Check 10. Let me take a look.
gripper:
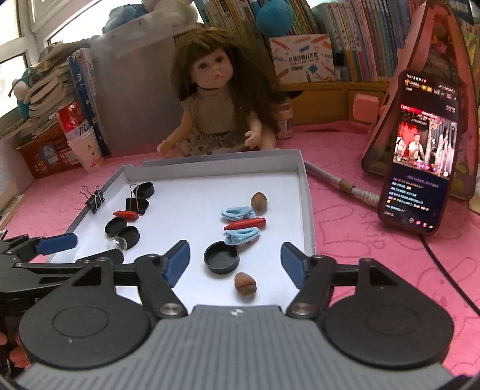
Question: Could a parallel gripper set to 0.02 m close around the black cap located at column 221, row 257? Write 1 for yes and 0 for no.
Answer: 0

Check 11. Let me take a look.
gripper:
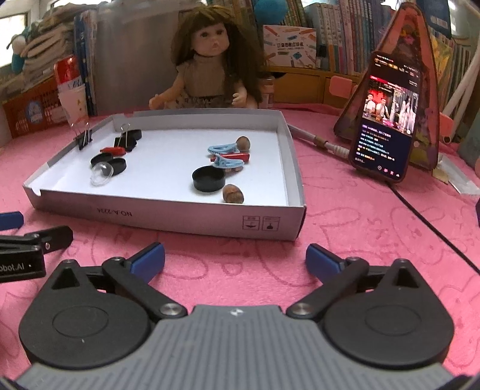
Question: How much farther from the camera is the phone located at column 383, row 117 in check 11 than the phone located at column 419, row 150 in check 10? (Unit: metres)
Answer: 0.055

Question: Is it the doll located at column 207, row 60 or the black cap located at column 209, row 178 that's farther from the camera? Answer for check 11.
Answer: doll

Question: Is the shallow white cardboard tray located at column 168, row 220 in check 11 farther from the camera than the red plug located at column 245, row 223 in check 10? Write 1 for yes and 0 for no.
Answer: 0

